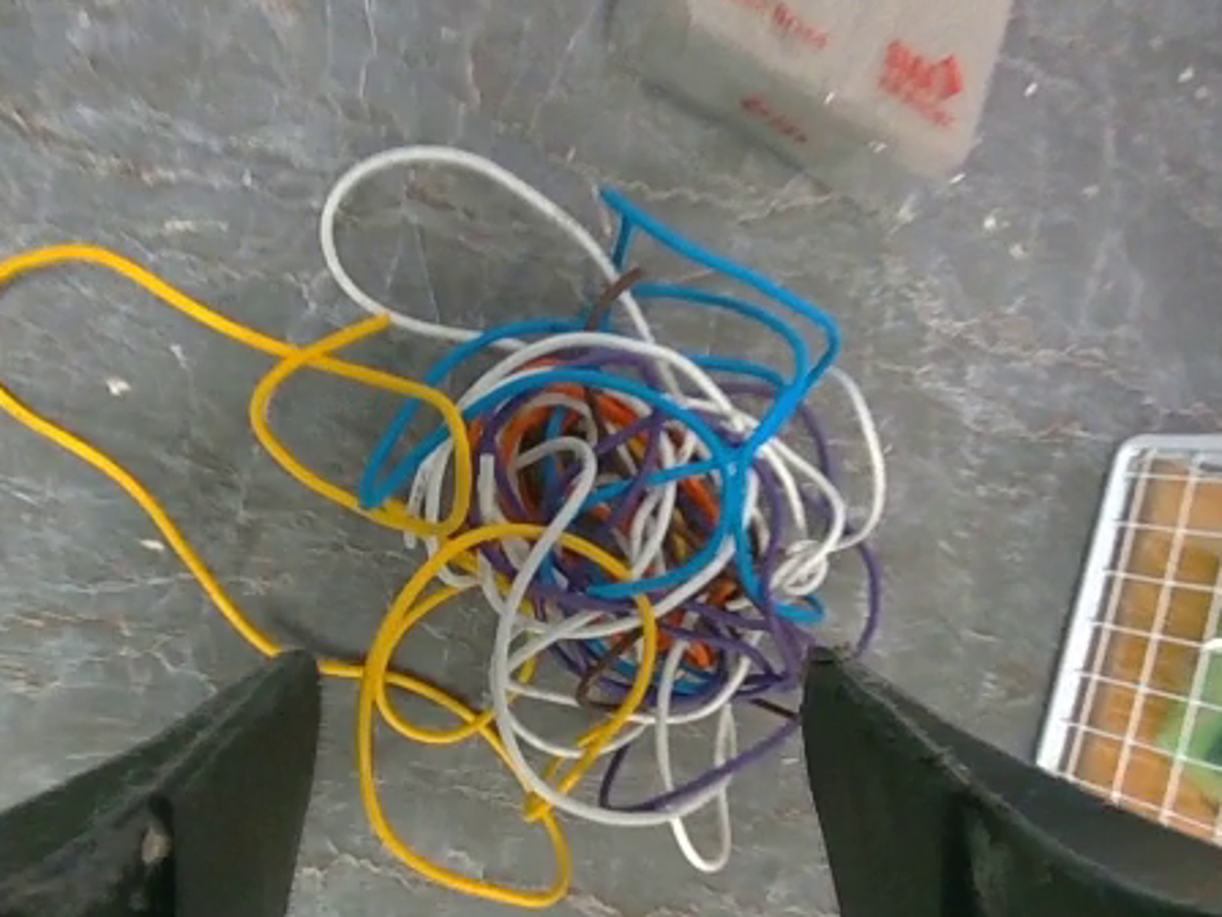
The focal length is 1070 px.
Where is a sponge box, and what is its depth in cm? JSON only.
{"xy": [836, 25], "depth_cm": 18.5}
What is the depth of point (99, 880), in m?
0.082
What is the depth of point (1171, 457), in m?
0.260
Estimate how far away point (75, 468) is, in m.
0.167
